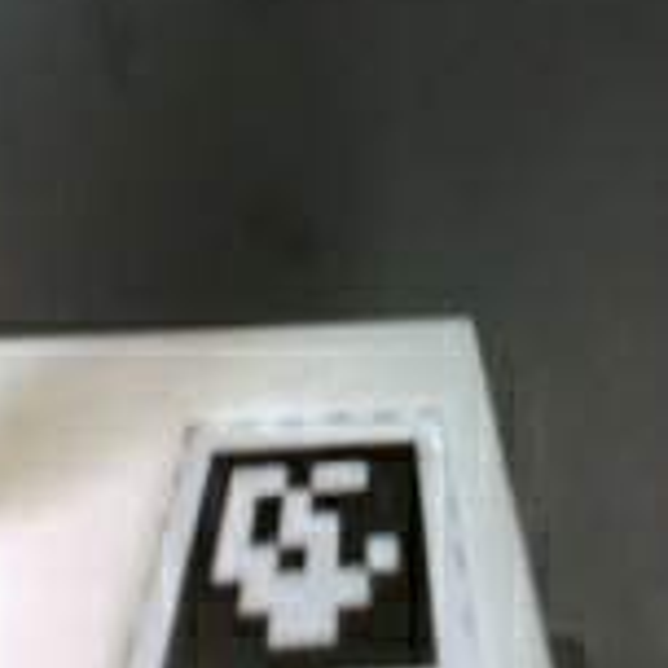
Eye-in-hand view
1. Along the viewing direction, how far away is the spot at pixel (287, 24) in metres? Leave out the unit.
0.138
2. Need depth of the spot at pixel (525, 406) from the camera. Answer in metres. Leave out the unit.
0.153
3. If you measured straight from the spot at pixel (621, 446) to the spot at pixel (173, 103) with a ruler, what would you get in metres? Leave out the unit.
0.107
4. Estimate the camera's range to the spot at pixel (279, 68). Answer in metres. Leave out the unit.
0.140
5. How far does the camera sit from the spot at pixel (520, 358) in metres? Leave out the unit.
0.151
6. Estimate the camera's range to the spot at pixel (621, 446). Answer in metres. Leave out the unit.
0.155
